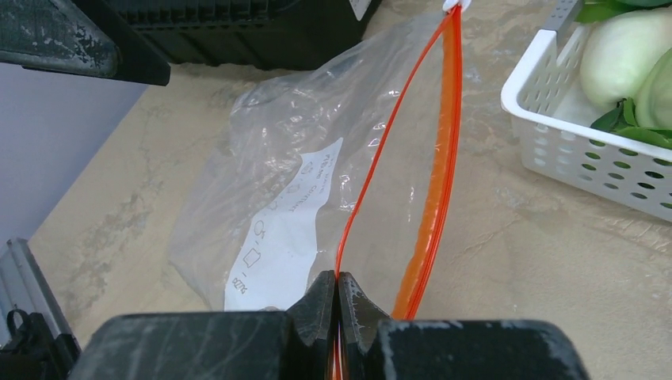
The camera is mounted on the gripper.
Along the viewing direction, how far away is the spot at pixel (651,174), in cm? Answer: 18.2 cm
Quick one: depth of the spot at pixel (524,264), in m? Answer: 0.241 m
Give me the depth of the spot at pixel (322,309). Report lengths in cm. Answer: 9.3 cm
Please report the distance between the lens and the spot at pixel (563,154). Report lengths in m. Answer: 0.215 m
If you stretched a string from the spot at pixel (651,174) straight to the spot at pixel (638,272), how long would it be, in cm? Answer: 6.9 cm
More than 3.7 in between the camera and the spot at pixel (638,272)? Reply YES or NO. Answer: YES
